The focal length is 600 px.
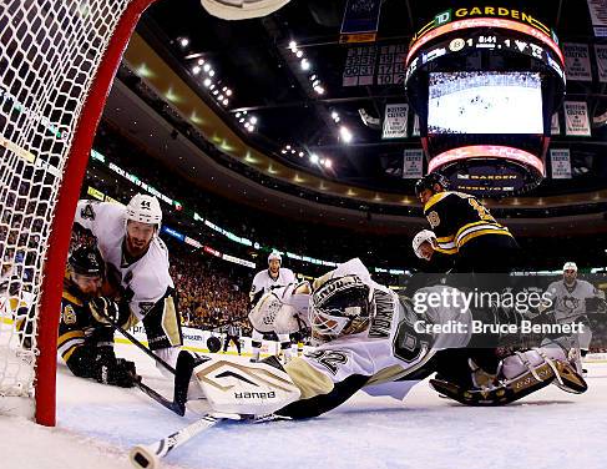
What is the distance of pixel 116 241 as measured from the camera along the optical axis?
3006 millimetres

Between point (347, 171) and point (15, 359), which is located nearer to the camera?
point (15, 359)

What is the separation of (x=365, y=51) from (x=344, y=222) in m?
10.1

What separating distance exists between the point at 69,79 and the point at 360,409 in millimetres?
1685

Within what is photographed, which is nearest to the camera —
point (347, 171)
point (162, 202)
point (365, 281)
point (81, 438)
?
point (81, 438)

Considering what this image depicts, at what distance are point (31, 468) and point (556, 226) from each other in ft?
68.4

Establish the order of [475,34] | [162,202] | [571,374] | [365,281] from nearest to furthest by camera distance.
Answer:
[365,281]
[571,374]
[475,34]
[162,202]

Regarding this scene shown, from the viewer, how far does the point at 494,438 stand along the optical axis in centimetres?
172

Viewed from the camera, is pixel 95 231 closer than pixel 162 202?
Yes

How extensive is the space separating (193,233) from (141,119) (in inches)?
184

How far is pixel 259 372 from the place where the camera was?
6.06 ft

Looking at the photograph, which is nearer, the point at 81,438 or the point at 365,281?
the point at 81,438

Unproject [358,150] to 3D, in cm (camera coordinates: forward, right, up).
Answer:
(1654, 152, 233)

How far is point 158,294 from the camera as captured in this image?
2.98 m

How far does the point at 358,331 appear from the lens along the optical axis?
234cm

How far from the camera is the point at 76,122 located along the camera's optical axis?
1.54 m

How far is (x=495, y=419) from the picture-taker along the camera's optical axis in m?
2.12

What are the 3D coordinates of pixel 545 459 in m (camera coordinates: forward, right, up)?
(1.42, 0.57, -0.53)

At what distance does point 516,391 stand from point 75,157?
78.6 inches

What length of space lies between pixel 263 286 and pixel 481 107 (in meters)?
3.55

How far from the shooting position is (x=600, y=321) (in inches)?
545

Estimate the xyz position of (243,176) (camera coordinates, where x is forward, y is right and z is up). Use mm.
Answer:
(16134, -1593, 1555)

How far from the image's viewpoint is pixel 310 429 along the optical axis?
184 centimetres
